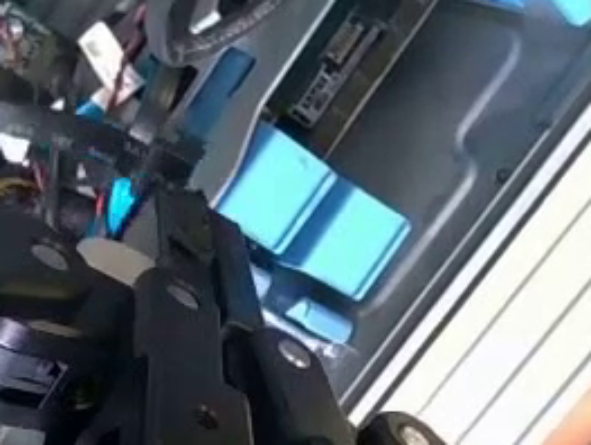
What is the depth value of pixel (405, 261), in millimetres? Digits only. 266
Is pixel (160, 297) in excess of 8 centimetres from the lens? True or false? True.
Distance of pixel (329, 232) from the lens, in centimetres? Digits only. 23.9
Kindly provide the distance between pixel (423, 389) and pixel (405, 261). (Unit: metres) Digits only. 0.246
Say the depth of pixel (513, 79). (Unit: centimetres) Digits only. 27.7
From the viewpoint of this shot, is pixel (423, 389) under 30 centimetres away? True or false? False.
